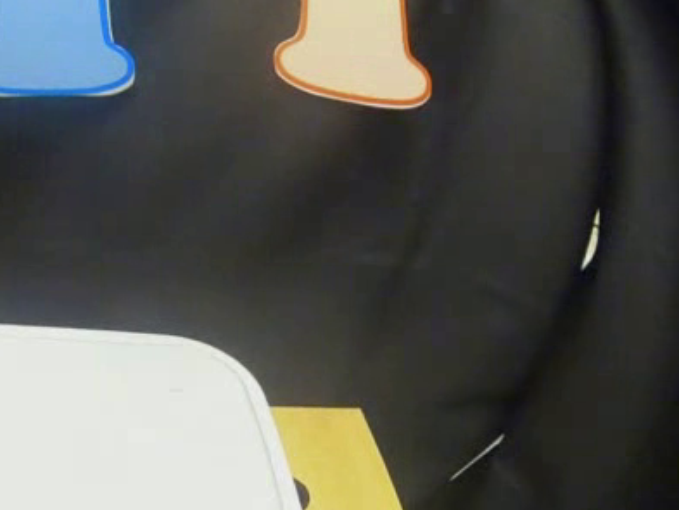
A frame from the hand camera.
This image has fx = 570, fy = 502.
1. Depth of the spot at pixel x=280, y=139 from the viewer, in millimetres? A rough figure will do.
About 503mm.
2. Depth estimate for the spot at pixel x=26, y=168, please. Give it in millimetres. A rough figure will do.
About 408mm.
3. For my depth test, please say which of the spot at pixel x=353, y=59 and the spot at pixel x=4, y=28 is the farther object.
The spot at pixel x=353, y=59.
4. what depth is the spot at pixel x=73, y=23 at
Give it in millimetres. A rough figure will do.
About 376mm.
5. I need to know: is the spot at pixel x=31, y=52 nearer the camera than the spot at pixel x=140, y=388 is? Answer yes or no.
No.
6. Find the real distance, not the image one, between the spot at pixel x=31, y=52 and the spot at pixel x=73, y=23. Give it in millimetres. A rough figure will do.
About 44mm.
7. dist the spot at pixel x=280, y=139 to the spot at pixel x=353, y=59, in millimetres? A rough figure will do.
About 115mm.
